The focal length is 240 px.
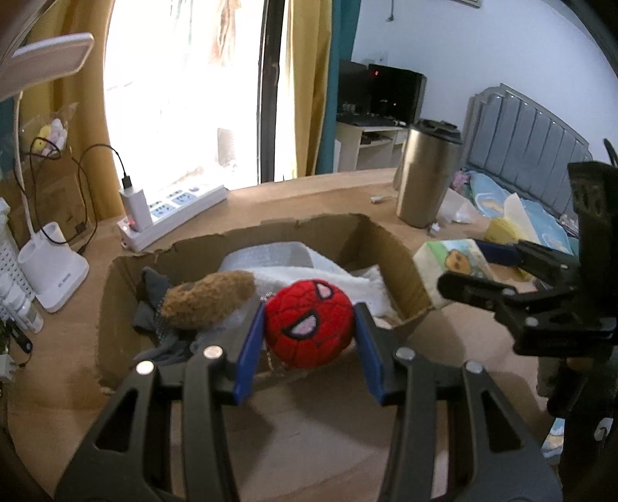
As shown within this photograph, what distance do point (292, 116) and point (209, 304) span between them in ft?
2.82

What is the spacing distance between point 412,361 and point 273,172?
4.349 feet

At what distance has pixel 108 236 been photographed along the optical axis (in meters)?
0.28

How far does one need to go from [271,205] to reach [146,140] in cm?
156.5

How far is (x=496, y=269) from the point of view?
281mm

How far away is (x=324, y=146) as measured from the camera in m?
1.01

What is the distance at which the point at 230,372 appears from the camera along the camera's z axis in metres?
0.07

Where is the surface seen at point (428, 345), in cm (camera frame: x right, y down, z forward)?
(11.8, 9.3, 19.6)

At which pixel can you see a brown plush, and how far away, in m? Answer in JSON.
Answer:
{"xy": [206, 299], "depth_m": 0.133}

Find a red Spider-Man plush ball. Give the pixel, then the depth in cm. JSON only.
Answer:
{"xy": [309, 322], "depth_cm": 10.2}

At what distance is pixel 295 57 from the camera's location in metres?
0.64

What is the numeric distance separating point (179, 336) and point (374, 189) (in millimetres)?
414

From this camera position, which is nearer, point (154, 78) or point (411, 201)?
point (411, 201)

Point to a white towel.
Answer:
(309, 276)

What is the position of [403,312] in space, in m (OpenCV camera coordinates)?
(0.089, 0.058, 0.201)

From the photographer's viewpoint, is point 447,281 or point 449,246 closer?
point 447,281

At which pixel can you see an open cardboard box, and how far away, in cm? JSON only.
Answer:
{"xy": [390, 247], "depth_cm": 21.5}

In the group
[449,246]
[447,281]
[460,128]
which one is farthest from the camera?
[460,128]

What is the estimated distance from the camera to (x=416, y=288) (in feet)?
0.61

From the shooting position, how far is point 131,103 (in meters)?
1.01

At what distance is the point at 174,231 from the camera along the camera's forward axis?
1.002ft
